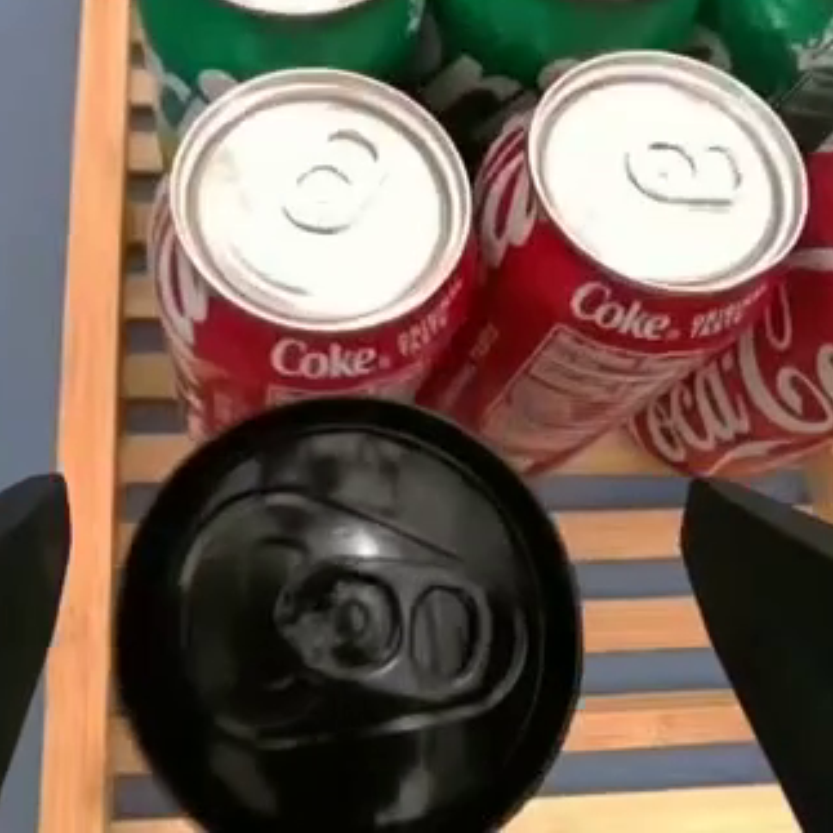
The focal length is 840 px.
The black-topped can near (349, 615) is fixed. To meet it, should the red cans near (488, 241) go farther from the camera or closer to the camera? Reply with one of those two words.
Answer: Closer.
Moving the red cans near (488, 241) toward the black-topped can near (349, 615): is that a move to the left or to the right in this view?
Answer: Left.
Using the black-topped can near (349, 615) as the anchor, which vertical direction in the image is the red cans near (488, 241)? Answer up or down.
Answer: Up.
